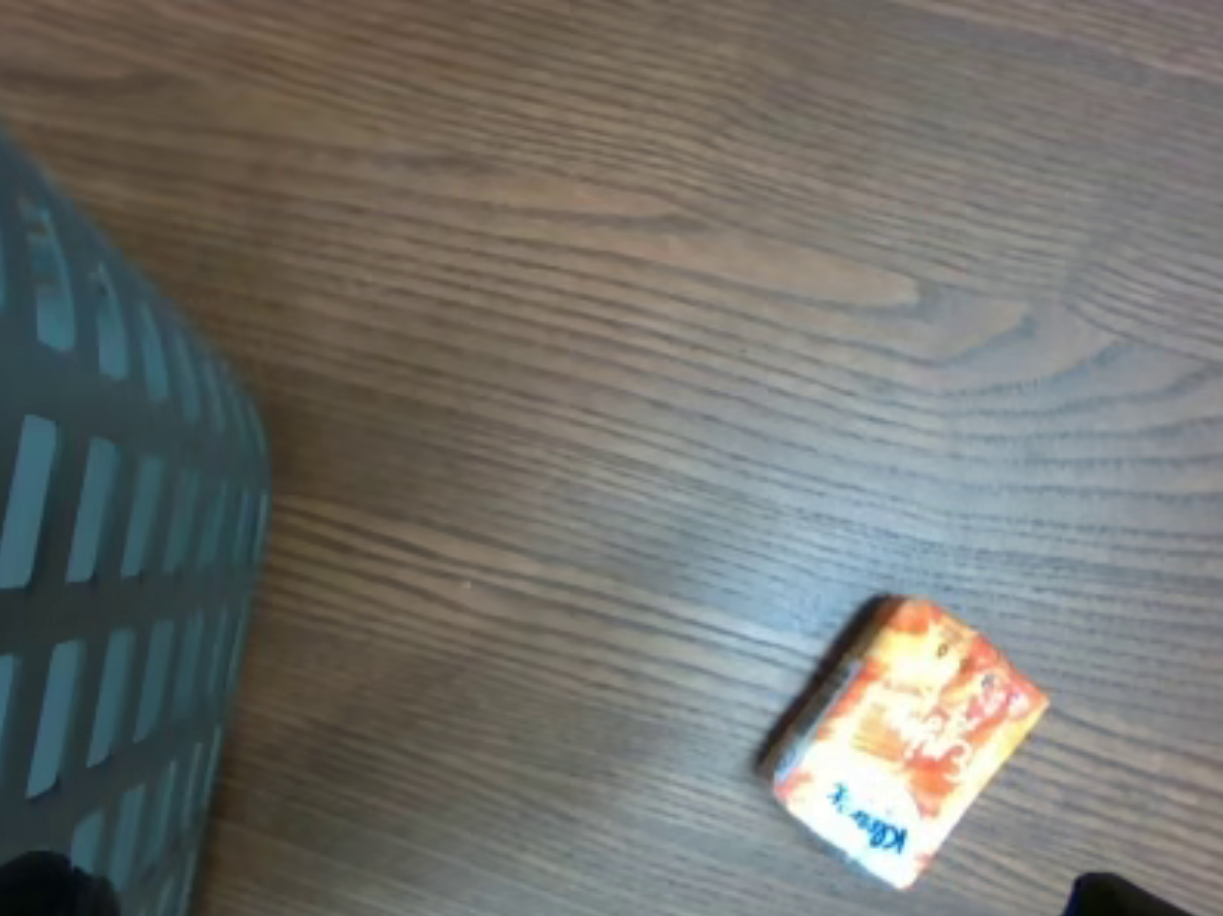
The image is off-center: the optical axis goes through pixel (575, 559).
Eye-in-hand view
Operator: Provide the 3D position vector of the orange pack in the camera's frame, axes x right, y down, z forward, in cm.
Robot: (10.1, 5.0, 30.3)
